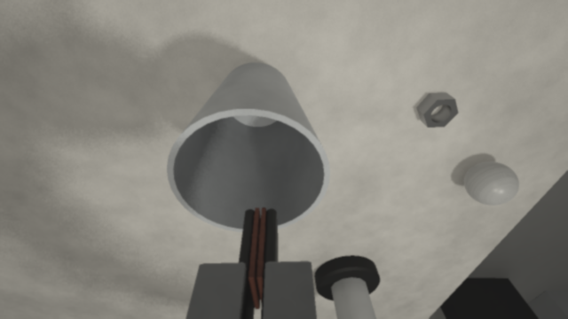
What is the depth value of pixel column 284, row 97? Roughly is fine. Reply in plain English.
That's 6 inches.

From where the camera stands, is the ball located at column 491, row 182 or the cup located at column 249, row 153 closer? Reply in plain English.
Going with the cup.

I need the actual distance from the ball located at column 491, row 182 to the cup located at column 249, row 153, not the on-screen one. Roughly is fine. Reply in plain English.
roughly 9 inches

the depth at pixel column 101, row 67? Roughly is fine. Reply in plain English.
Depth: 8 inches.

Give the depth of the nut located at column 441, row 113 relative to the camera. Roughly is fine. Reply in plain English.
About 9 inches from the camera.

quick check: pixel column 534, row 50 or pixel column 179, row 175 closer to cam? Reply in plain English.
Going with pixel column 179, row 175.

